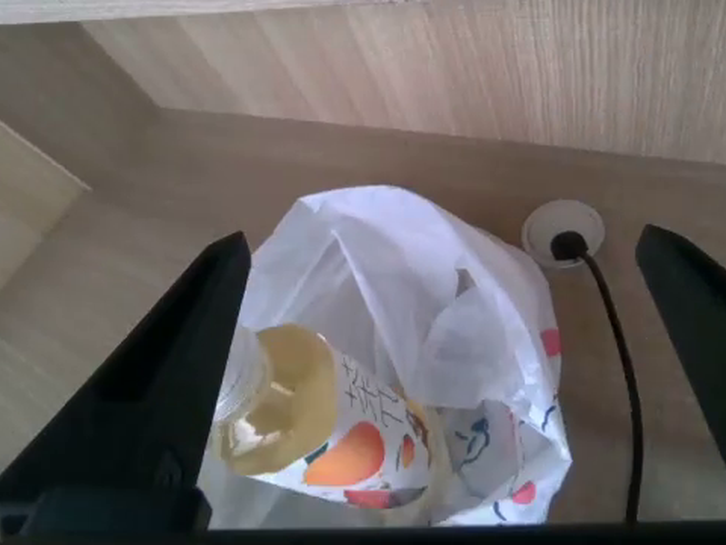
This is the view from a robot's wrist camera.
[request] checking depth order, the spot at pixel [575, 388] or the spot at pixel [257, 105] nearer the camera?
A. the spot at pixel [575, 388]
B. the spot at pixel [257, 105]
[reply] A.
[request] How far off is the spot at pixel [189, 236] from the spot at pixel [64, 286]?
A. 4.4 inches
B. 6.2 inches
[reply] B.
[request] please estimate depth for the spot at pixel [6, 453]
A. 17.5 inches
B. 36.9 inches
[reply] A.
[request] distance from camera to the spot at pixel [55, 65]?
A. 30.8 inches
B. 22.0 inches
[reply] B.
[request] Can you estimate how far the spot at pixel [6, 453] is from the spot at pixel [575, 388]?
A. 18.4 inches
B. 8.5 inches
[reply] A.
[request] Is distance camera to the spot at pixel [64, 286] smaller than 48 inches?
A. Yes
B. No
[reply] A.
[request] What's the camera's distance to the spot at pixel [189, 236]?
A. 42.5 inches
B. 20.2 inches
[reply] B.
[request] Estimate depth: the spot at pixel [117, 208].
A. 14.7 inches
B. 23.4 inches
C. 37.3 inches
[reply] B.
